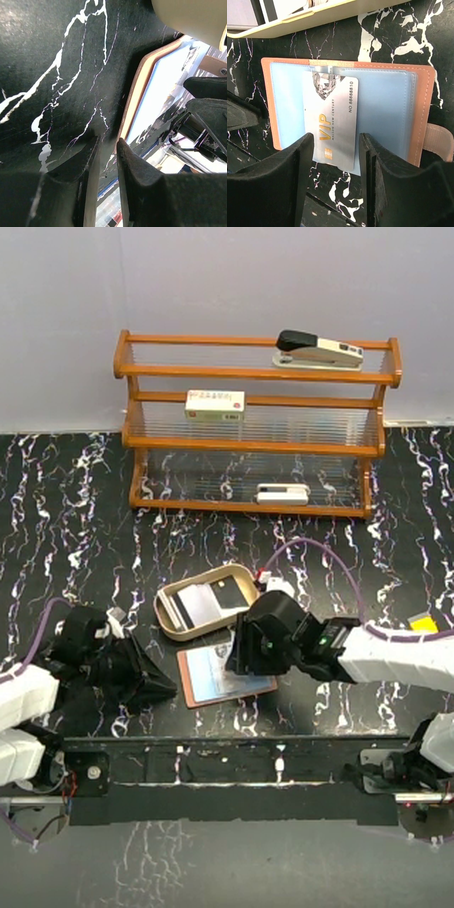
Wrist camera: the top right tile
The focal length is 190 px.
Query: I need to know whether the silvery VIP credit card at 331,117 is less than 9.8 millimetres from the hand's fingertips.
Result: Nope.
